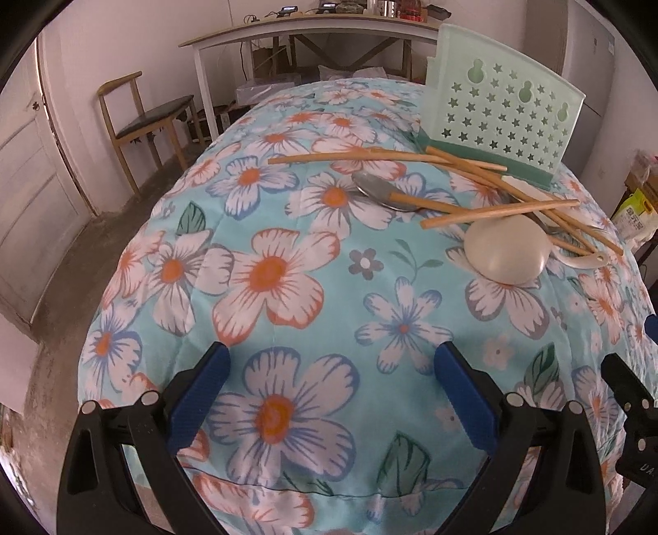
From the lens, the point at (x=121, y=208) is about 1.031 m away.
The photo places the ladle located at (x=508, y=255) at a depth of 0.125 m.
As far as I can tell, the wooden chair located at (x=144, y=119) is 0.780 m from the camera.
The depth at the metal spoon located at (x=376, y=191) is 0.158 m.
